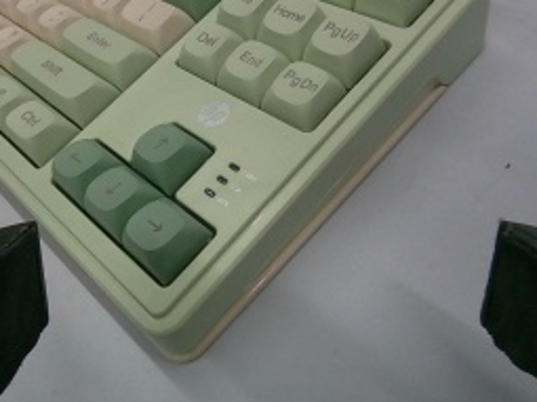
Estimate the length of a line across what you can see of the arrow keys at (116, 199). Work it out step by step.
True size ≈ 1.7 cm
Edges: (94, 220), (140, 177)
Size in pixels = sqrt((140 - 94)^2 + (220 - 177)^2) = 63 px
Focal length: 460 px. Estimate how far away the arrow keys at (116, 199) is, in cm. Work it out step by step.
Depth = focal length * true size / size in pixels = 460 * 1.7 / 63 = 12.4 cm
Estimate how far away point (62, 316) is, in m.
0.140
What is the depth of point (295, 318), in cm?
12.5
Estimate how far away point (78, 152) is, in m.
0.137
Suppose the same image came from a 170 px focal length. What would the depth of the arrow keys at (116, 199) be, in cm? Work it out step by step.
Depth = focal length * true size / size in pixels = 170 * 1.7 / 63 = 4.6 cm
